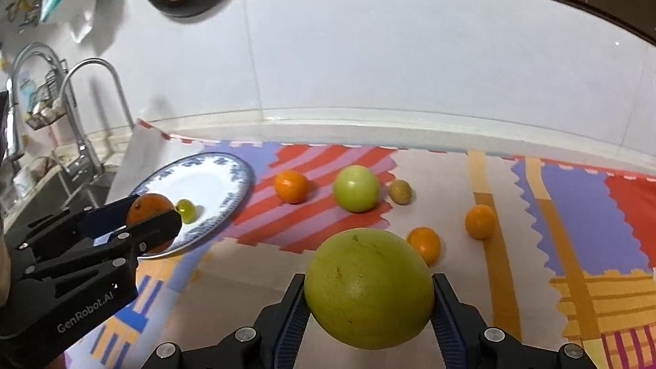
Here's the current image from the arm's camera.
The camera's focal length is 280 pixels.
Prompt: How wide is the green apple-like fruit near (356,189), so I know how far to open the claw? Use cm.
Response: 4.9

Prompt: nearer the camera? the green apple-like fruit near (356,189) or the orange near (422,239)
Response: orange

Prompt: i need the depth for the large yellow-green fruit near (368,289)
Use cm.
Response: 9.1

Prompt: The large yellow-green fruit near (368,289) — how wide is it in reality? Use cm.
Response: 4.7

